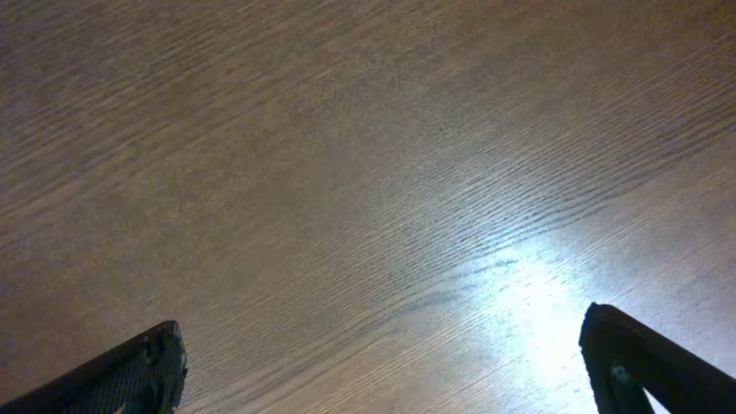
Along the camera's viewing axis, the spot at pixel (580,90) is 241 millimetres out.
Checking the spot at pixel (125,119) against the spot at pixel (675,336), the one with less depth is the spot at pixel (125,119).
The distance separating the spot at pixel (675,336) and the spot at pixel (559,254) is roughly 145 millimetres.
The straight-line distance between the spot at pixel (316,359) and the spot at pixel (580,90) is 247 millimetres.
